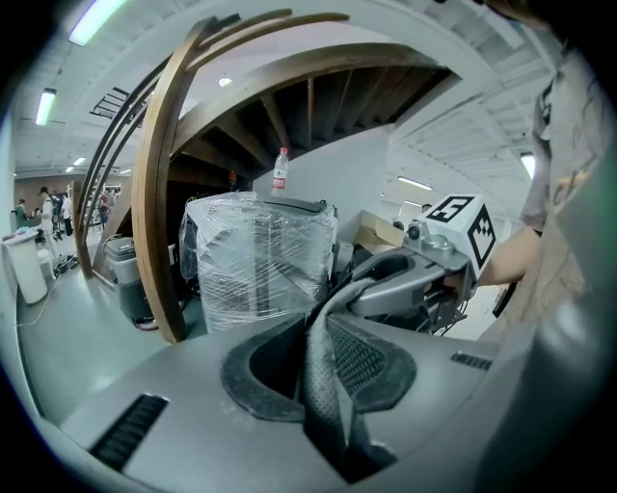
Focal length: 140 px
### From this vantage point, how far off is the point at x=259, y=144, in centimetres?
Around 116.4 cm

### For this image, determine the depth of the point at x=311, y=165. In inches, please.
Around 68.3 in

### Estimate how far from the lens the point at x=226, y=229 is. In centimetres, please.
Around 51.2 cm

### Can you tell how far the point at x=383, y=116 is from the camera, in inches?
Around 53.1 in

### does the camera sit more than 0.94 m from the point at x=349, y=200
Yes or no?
Yes

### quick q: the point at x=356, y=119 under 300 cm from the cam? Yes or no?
Yes

